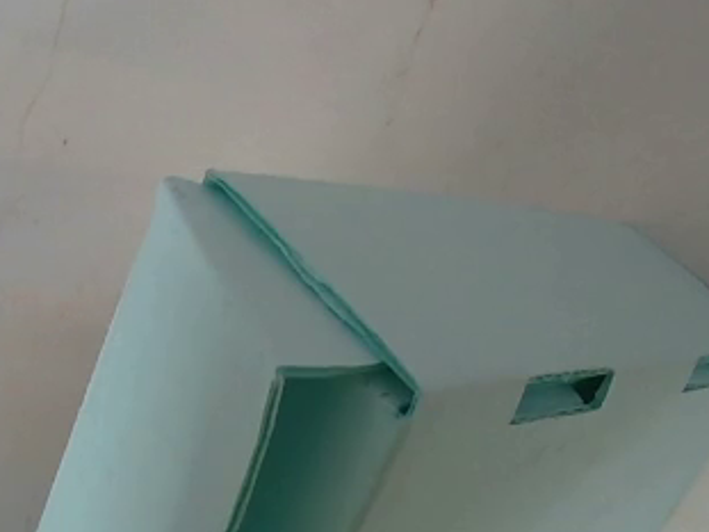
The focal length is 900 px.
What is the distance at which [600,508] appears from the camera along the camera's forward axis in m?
0.131

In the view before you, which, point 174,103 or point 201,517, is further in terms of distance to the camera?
point 174,103

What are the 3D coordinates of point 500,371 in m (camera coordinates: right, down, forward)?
(0.015, 0.011, 0.089)

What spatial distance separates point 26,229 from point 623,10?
0.238 meters

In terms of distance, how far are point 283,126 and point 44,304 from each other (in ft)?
0.441

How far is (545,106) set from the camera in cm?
18.9

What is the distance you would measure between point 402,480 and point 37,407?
0.277 metres

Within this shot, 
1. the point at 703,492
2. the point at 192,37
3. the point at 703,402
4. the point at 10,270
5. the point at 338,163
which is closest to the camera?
the point at 703,402

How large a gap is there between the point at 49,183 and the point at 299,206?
0.244m

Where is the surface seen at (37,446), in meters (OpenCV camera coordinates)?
(-0.114, 0.066, 0.333)

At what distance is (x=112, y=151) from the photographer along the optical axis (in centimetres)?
30.0

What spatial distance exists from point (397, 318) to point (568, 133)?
0.357 feet

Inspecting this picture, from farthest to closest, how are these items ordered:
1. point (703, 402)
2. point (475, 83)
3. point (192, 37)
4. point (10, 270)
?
1. point (10, 270)
2. point (192, 37)
3. point (475, 83)
4. point (703, 402)

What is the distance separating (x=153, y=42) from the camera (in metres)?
0.284

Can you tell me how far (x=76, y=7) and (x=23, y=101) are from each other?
4.5 cm

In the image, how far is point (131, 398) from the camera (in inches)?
4.00

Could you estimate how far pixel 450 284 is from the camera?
103 mm

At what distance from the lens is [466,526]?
0.100m

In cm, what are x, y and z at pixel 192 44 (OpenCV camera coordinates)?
(-4.7, -6.4, 27.2)

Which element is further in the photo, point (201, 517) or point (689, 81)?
point (689, 81)

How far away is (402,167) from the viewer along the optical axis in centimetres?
21.6

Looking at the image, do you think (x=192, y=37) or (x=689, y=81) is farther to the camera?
(x=192, y=37)

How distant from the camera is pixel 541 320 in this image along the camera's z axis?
0.106 meters
